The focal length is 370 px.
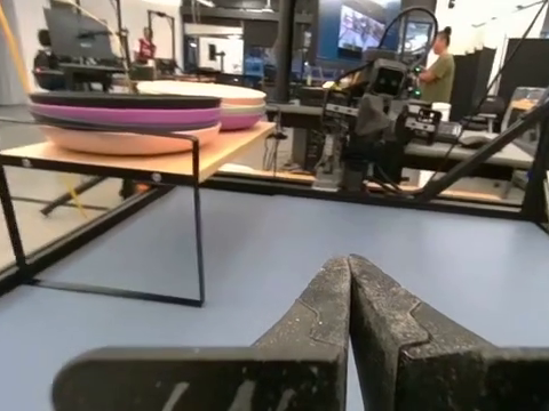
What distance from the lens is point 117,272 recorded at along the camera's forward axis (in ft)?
1.51

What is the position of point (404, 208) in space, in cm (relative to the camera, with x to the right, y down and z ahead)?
(25.8, 0.6, 71.3)

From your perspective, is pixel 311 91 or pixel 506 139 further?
pixel 311 91

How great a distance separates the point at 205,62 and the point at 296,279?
410.9 centimetres

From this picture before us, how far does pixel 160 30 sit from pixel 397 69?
424.3 cm

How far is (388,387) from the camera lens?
0.06 metres

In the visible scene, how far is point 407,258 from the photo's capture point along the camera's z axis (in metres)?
0.51

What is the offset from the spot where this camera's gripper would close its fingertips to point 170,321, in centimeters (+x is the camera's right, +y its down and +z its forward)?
(-12.2, 9.4, 26.7)

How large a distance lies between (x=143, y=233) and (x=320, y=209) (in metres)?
0.31

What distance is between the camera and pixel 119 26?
13.297 feet

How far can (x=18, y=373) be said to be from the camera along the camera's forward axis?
0.31 meters

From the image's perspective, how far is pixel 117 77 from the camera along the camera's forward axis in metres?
3.82

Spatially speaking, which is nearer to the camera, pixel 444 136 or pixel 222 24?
pixel 444 136

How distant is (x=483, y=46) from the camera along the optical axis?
3.70 meters

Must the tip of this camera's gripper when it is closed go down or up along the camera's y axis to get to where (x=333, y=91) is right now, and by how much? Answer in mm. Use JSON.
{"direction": "up", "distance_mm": 197}

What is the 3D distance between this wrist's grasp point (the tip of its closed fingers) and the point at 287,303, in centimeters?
31.1

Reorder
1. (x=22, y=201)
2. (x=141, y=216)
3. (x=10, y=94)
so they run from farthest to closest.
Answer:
(x=10, y=94), (x=22, y=201), (x=141, y=216)

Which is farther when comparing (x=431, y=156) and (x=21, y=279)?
(x=431, y=156)

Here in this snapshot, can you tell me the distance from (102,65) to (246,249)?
12.917 ft

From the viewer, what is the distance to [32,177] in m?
3.32

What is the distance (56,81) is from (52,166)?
4.08 meters

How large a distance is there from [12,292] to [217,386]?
1.550ft

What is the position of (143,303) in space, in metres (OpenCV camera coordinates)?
(-0.137, 0.103, 0.405)

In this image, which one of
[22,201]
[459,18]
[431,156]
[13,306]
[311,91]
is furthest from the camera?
[459,18]

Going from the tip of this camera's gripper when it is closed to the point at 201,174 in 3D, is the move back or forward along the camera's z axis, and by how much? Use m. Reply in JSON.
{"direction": "forward", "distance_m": 0.257}

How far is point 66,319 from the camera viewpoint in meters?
0.38

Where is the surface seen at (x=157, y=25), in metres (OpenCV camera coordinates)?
(-1.253, -1.947, 4.148)
